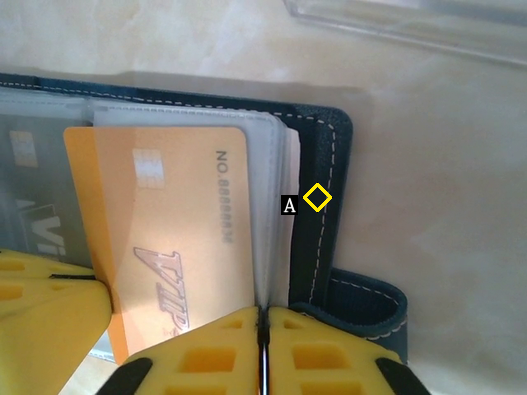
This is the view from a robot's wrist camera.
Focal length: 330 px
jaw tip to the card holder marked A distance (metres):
0.04
